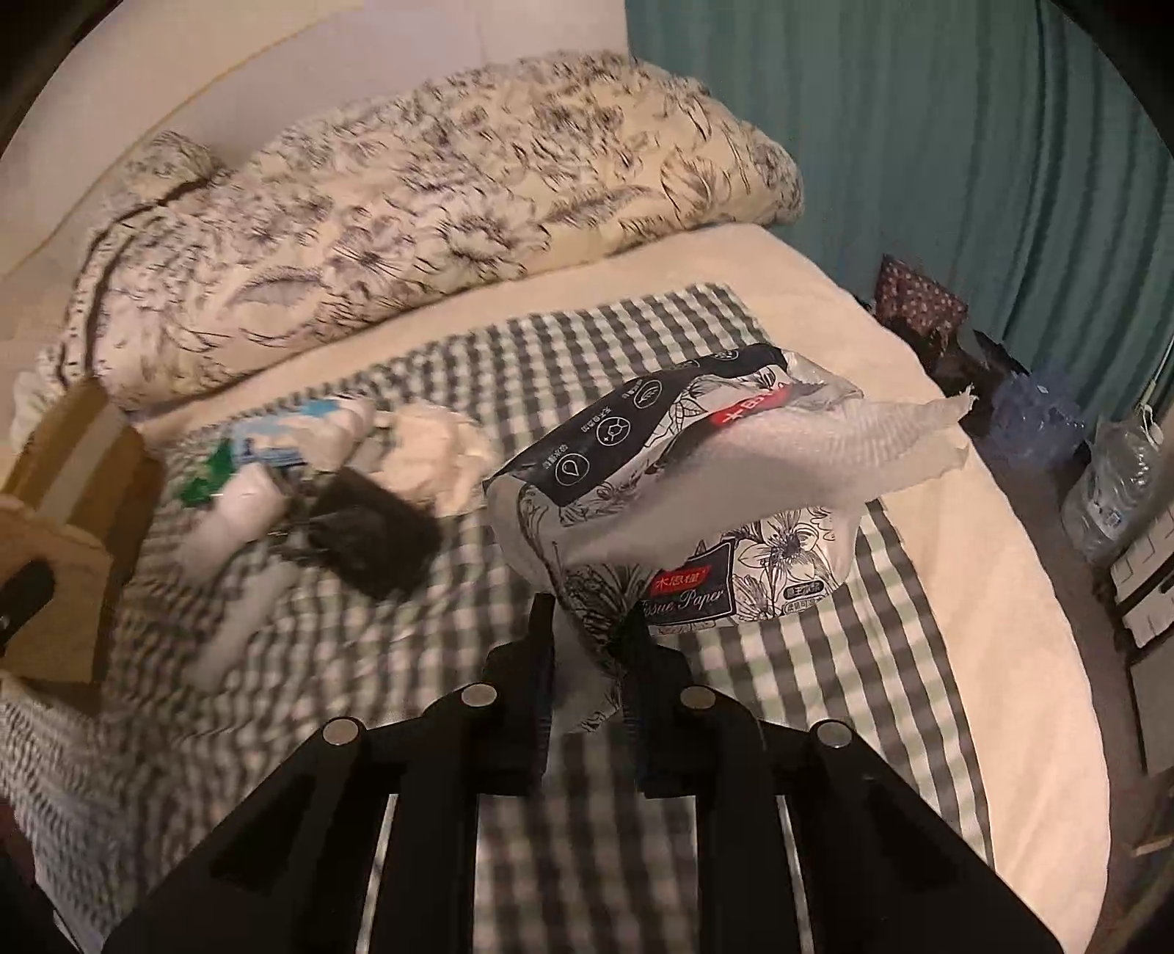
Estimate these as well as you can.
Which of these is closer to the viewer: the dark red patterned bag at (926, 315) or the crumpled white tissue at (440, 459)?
crumpled white tissue
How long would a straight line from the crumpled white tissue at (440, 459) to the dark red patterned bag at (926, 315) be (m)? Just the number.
1.733
